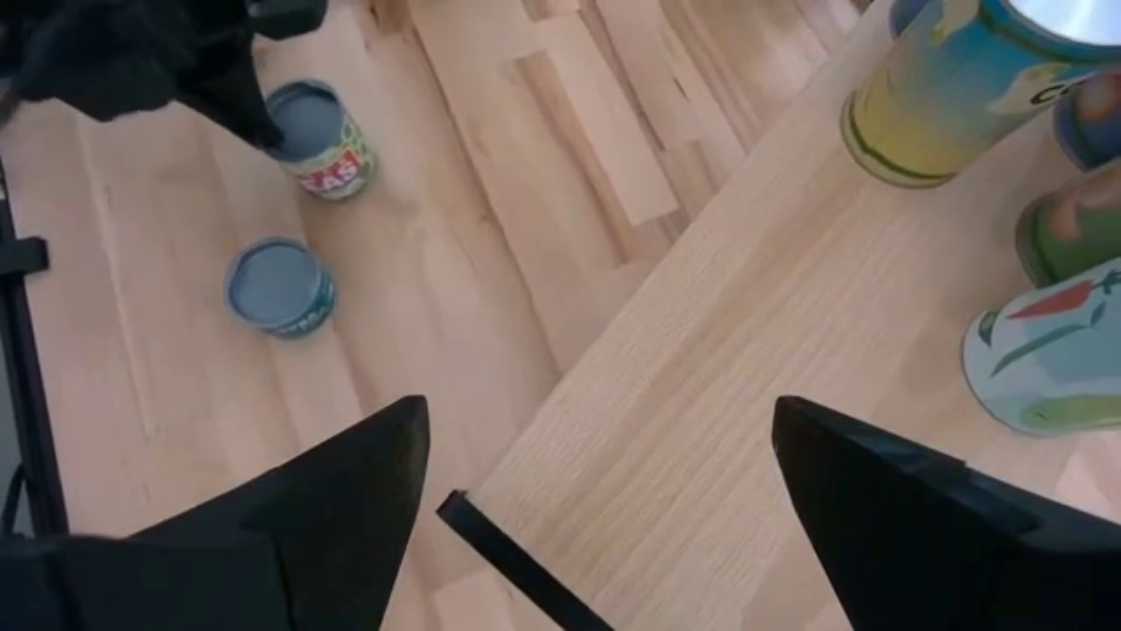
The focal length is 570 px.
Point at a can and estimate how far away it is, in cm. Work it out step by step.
Pixel: (324, 155)
Edge pixels: (282, 163), (351, 117)
Apparent size = sqrt((351 - 282)^2 + (163 - 117)^2) = 83 px
Real size: about 5.6 cm
Depth = focal length * real size / apparent size = 570 * 5.6 / 83 = 38.5 cm
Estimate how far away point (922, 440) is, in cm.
25.1
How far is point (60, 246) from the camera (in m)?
0.41
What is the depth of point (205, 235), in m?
0.42
